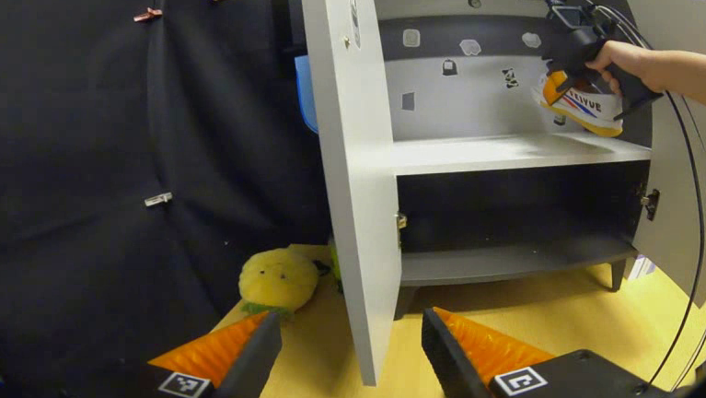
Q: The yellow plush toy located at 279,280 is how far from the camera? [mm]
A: 570 millimeters
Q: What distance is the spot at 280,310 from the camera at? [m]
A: 0.544 meters
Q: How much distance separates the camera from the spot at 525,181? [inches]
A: 24.1 inches
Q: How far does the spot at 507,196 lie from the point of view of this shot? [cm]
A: 63.2 centimeters
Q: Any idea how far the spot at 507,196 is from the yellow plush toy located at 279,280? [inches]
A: 21.8 inches
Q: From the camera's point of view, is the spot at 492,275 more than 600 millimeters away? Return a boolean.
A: false
